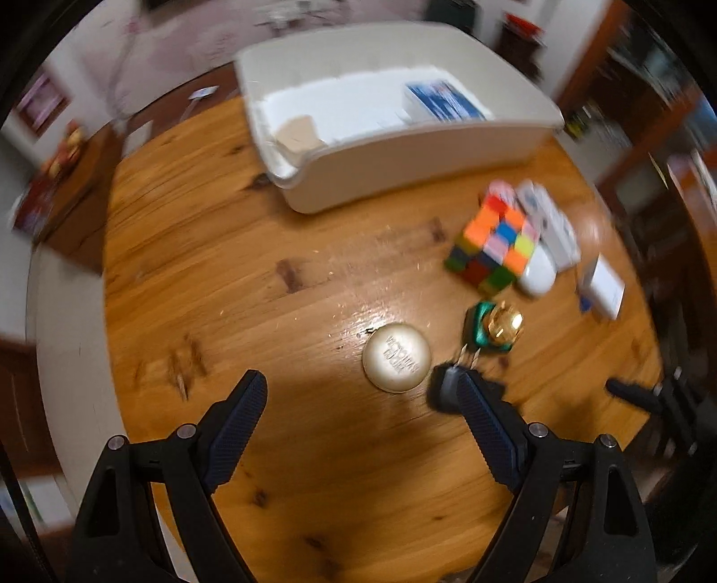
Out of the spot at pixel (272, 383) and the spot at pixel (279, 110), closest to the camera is the spot at pixel (272, 383).
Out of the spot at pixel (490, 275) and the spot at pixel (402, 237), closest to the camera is the spot at pixel (490, 275).
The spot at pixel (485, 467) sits 18 centimetres from the camera.
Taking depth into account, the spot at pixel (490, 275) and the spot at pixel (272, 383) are 18 centimetres apart.
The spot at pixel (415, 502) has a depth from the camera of 17 centimetres.
